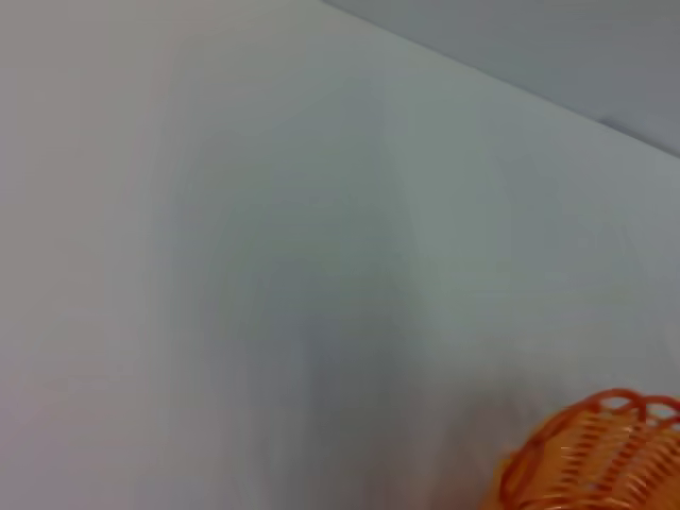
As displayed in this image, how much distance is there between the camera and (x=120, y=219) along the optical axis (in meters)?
0.25

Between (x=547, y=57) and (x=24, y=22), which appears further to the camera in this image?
(x=547, y=57)

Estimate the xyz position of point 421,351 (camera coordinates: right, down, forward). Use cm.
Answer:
(3.9, 4.1, 28.6)

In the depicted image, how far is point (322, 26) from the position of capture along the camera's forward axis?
0.34 metres

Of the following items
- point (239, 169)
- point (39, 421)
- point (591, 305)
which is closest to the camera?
point (39, 421)

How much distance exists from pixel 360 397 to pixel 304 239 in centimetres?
7.1

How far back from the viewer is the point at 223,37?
0.986ft

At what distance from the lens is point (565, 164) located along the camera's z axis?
407 millimetres

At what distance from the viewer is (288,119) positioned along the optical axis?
30.3 centimetres

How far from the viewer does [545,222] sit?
1.208 ft

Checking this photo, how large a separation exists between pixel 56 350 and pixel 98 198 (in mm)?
60

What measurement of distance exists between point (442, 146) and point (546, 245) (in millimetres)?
81

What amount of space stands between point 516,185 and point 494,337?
0.335 feet

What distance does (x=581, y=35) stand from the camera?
1.243 ft

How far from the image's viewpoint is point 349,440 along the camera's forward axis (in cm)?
25.7

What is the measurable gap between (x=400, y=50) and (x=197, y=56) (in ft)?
0.41

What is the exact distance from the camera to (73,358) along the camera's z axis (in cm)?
22.0

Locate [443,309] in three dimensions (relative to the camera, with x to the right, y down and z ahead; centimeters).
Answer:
(5.1, 2.4, 30.0)

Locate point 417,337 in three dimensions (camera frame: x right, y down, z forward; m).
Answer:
(0.037, 0.035, 0.287)

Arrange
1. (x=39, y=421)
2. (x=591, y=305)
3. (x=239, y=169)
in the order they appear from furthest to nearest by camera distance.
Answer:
(x=591, y=305) → (x=239, y=169) → (x=39, y=421)

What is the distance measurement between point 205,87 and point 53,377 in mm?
141

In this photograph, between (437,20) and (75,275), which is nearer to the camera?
(75,275)
